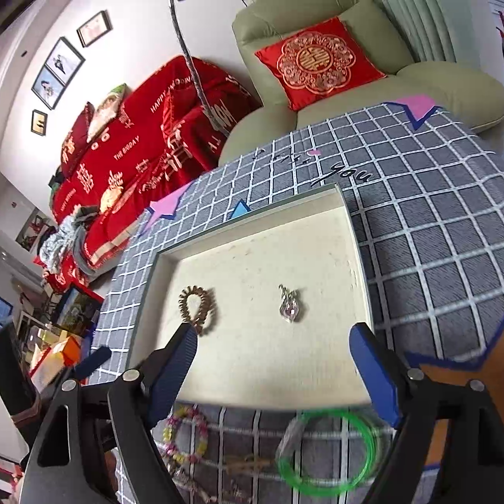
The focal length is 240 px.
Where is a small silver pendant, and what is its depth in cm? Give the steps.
Position in the image: (288, 310)
Opposite edges: (288, 289), (289, 321)
Span in the image = sqrt((289 - 288)^2 + (321 - 289)^2) = 32 px
Actual span: about 3.1 cm
Depth = focal length * actual span / span in the image = 240 * 3.1 / 32 = 23.2 cm
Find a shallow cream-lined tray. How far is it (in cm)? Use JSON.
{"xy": [254, 359], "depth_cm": 21.2}
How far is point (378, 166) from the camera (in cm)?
26.7
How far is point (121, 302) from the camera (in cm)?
40.5
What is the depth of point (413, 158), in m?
0.247
